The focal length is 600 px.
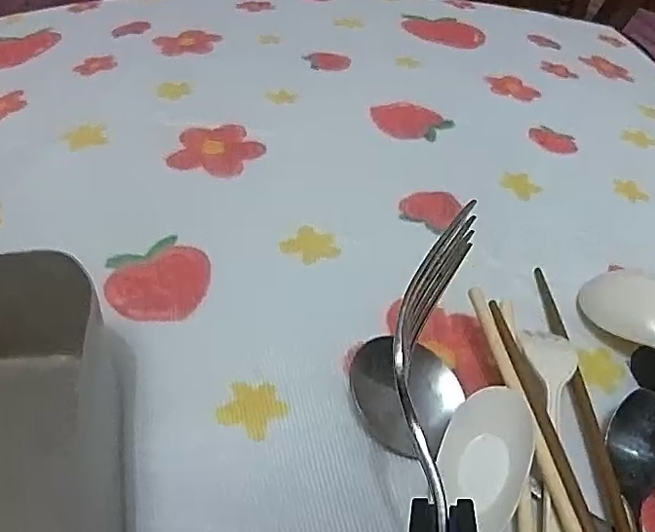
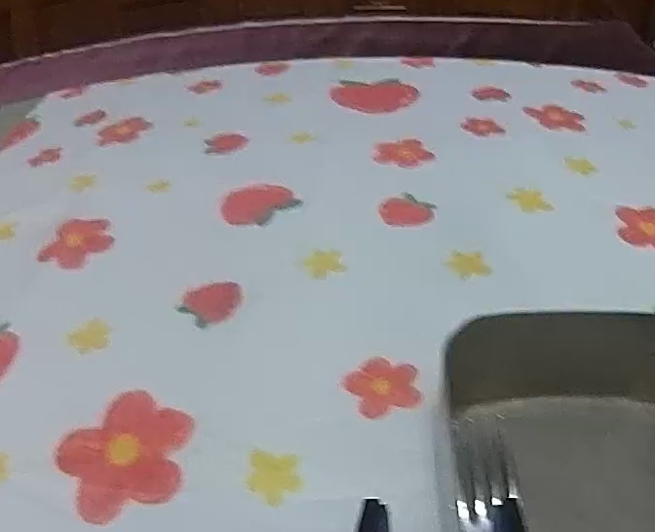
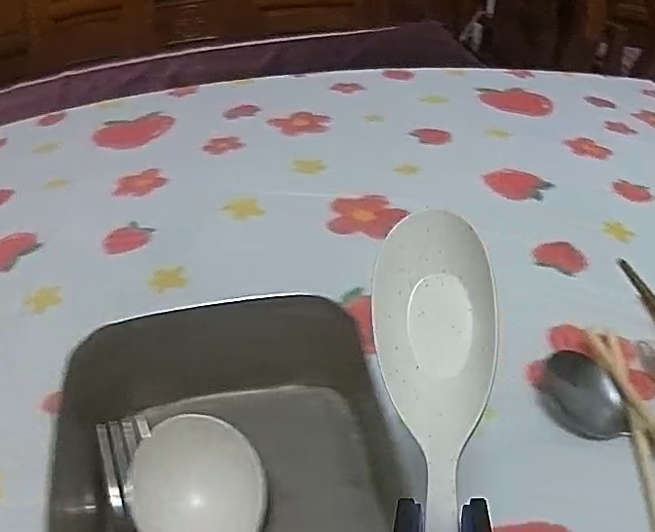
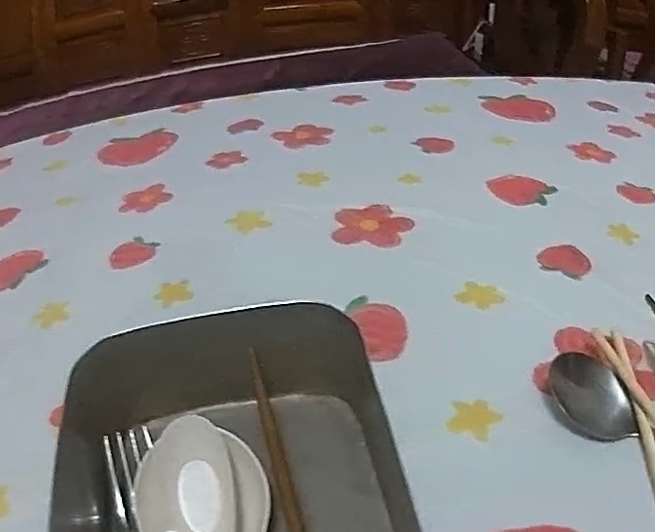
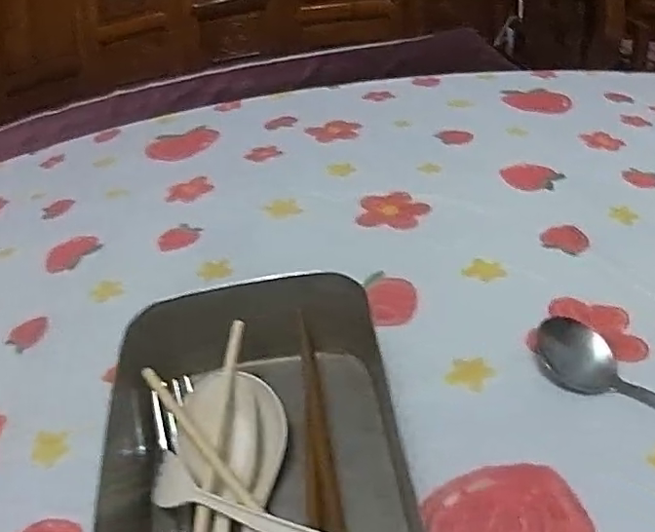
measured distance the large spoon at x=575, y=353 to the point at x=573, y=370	9 mm
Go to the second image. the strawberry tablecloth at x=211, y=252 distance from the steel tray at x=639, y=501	274 mm
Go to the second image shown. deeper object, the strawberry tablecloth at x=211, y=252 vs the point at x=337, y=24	the point at x=337, y=24
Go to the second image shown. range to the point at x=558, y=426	242 mm
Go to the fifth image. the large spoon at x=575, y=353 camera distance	286 mm
